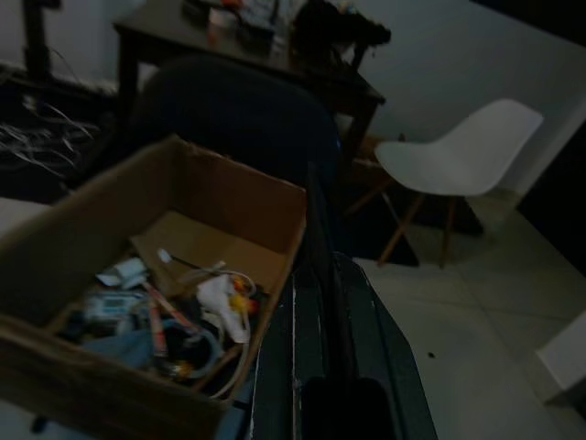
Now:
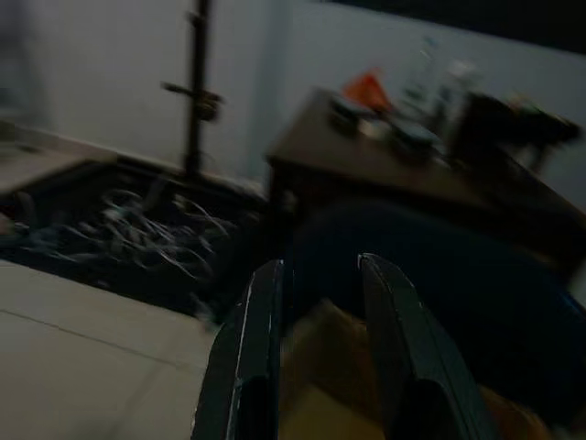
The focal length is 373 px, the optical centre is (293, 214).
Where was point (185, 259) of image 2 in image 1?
[45, 159]
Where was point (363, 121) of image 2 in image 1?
[211, 11]
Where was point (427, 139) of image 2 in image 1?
[265, 28]
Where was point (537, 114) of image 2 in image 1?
[357, 16]
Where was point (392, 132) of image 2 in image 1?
[237, 21]
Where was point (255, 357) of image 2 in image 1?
on the gripper
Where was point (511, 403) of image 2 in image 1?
[300, 187]
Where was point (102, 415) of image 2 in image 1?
out of view
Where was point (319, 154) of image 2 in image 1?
[166, 31]
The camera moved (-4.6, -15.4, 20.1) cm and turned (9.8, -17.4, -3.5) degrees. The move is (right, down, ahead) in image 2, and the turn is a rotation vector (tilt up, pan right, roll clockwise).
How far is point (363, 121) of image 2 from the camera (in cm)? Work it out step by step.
Match in image 1: (211, 11)
Lens distortion: small
Without the rotation = (211, 11) rotated by (-9.8, 17.4, 3.5) degrees = (337, 89)
Parallax in y = 89 - 121 = -32 px
Pixels from centre = 89 - 214 = -125 px
Depth = (focal length * move down - pixels from centre * move ahead) / parallax = (373 * (-15.4) - (-125) * 20.1) / (-32) = (-5744.2 - (-2512.5)) / (-32) = -3231.7 / (-32) = 101.0 cm
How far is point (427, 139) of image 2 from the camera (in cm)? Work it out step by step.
Match in image 1: (265, 28)
Lens distortion: small
Without the rotation = (265, 28) rotated by (-9.8, 17.4, 3.5) degrees = (387, 101)
Parallax in x = 387 - 427 = -40 px
Pixels from centre = 387 - 293 = 94 px
Depth = (focal length * move right - pixels from centre * move ahead) / parallax = (373 * (-4.6) - 94 * 20.1) / (-40) = (-1715.8 - 1889.4) / (-40) = -3605.2 / (-40) = 90.1 cm
